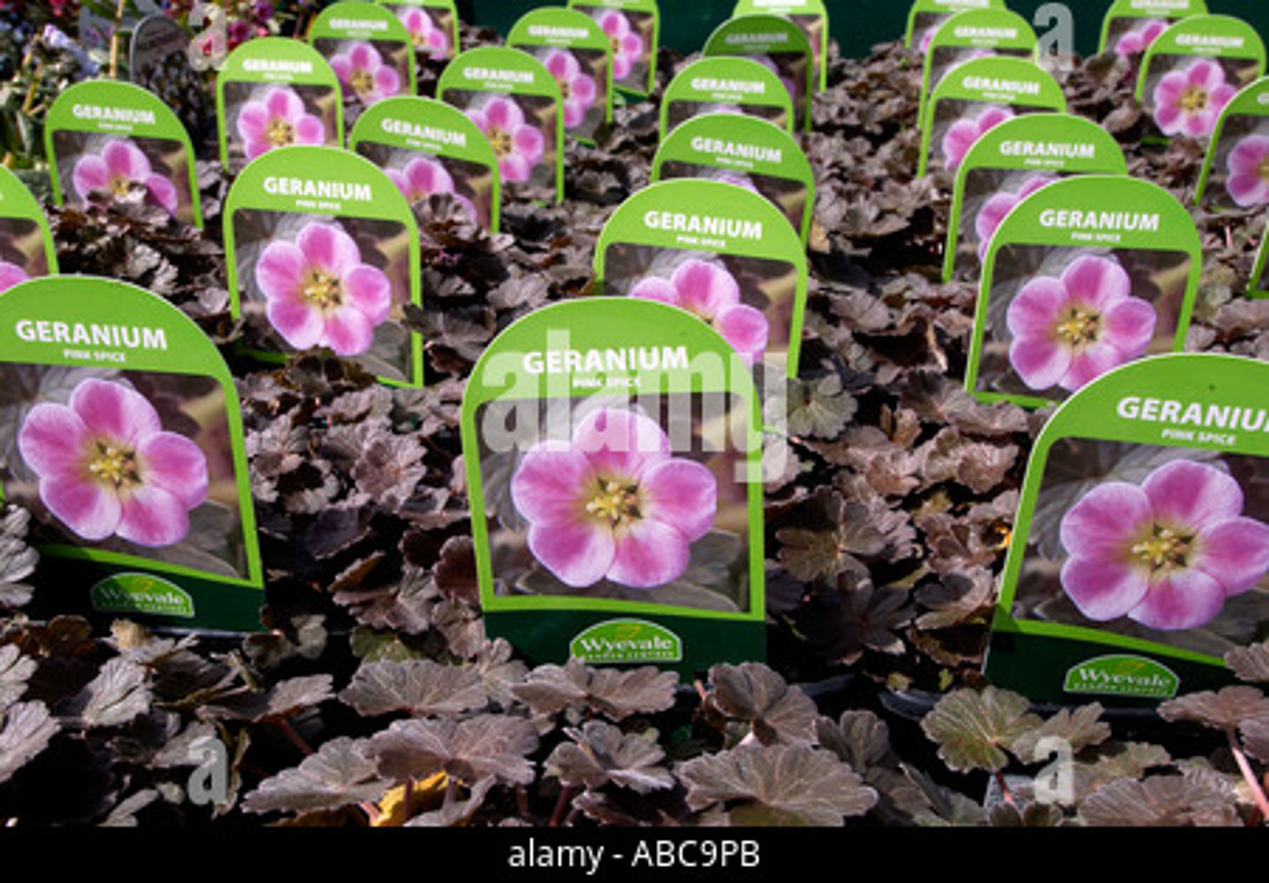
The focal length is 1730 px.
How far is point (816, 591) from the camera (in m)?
0.502
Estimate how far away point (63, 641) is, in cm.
46.7
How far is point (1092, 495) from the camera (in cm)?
45.9
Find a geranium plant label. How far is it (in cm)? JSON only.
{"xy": [616, 489], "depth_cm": 46.6}
